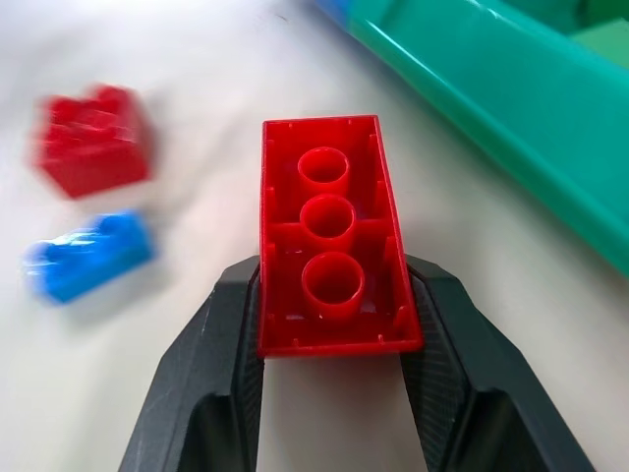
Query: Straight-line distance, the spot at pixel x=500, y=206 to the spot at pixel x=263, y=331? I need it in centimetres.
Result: Looks like 8.6 cm.
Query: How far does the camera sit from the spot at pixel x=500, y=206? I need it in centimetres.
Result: That's 11.9 cm.
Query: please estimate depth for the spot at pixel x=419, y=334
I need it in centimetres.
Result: 7.1 cm, roughly.
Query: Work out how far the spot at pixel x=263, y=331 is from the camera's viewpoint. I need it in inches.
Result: Estimated at 2.9 in.
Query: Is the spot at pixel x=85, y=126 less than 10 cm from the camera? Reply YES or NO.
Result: NO
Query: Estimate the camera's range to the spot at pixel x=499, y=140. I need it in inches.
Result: Depth: 3.8 in.
